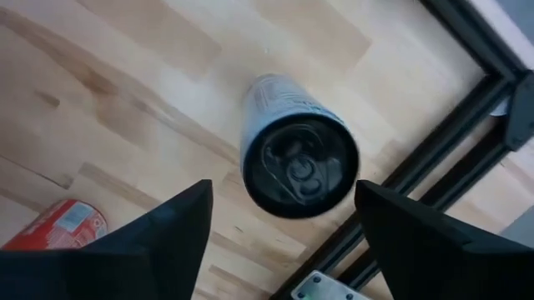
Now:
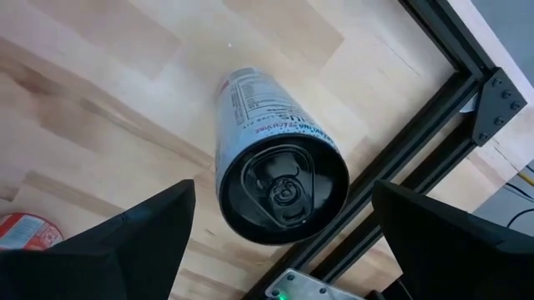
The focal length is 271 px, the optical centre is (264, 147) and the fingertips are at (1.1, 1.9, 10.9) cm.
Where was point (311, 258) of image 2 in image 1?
[338, 261]
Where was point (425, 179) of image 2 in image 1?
[456, 185]
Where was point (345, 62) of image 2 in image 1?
[373, 65]
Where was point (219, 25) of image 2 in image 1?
[255, 33]
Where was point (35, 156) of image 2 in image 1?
[90, 149]
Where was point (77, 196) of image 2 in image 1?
[121, 186]
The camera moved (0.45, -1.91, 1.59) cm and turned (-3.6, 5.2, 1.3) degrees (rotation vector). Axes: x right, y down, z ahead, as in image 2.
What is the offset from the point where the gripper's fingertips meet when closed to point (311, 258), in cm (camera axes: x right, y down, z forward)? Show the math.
In image 1: (338, 261)
Lens distortion: small
With the camera's turn undone = (338, 261) rotated by (3.6, -5.2, -1.3) degrees = (313, 238)
Parallax in y = 238 - 258 = -20 px
Pixels from centre = 238 - 147 = 91 px
Depth = (focal length × move down - pixels from centre × move ahead) / parallax = (271 × (-1.91) - 91 × 1.59) / (-20) = (-517.61 - 144.69) / (-20) = -662.3 / (-20) = 33.1 cm
Right of the camera = (x - centre x) × depth / focal length = (311 - 264) × 33.1 / 271 = 5.7 cm
Down from the camera = (y - centre y) × depth / focal length = (258 - 147) × 33.1 / 271 = 13.6 cm
Offset = (right, down, depth) - fingertips = (5.7, 13.6, 33.1) - (1.1, 1.9, 10.9) = (4.6, 11.7, 22.2) cm
Between the fingers? no
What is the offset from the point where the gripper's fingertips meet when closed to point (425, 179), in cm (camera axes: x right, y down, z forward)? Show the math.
In image 1: (456, 185)
Lens distortion: small
With the camera's turn undone = (456, 185) rotated by (3.6, -5.2, -1.3) degrees = (421, 162)
Parallax in y = 162 - 179 = -17 px
Pixels from centre = 162 - 147 = 15 px
Depth = (focal length × move down - pixels from centre × move ahead) / parallax = (271 × (-1.91) - 15 × 1.59) / (-17) = (-517.61 - 23.85) / (-17) = -541.46 / (-17) = 31.9 cm
Right of the camera ≈ 19.1 cm
Down from the camera ≈ 3.9 cm
Offset = (right, down, depth) - fingertips = (19.1, 3.9, 31.9) - (1.1, 1.9, 10.9) = (18.0, 2.0, 21.0) cm
Between the fingers? no
